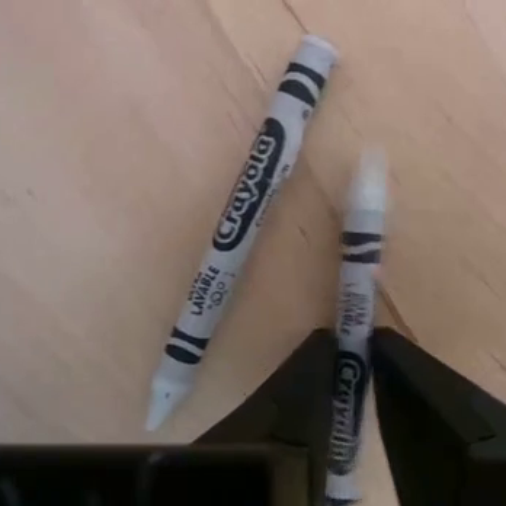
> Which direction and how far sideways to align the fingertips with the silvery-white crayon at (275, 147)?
That's 0.7 in left.
